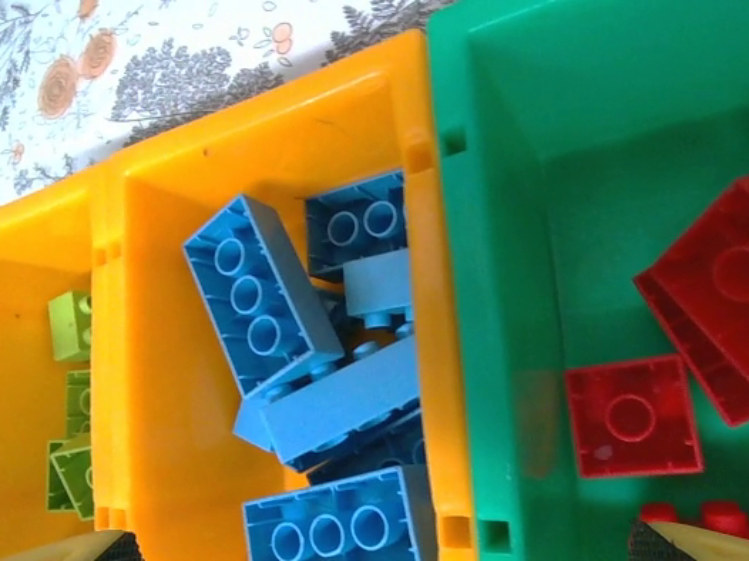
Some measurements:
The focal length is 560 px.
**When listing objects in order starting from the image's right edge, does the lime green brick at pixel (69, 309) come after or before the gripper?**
after

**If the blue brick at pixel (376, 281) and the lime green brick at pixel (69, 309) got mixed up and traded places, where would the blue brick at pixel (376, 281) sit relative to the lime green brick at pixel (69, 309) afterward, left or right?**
left

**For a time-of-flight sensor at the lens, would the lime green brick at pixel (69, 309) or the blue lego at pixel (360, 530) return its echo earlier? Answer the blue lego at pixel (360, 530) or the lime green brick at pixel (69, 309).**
the blue lego

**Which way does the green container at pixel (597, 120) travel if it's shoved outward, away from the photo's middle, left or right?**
right

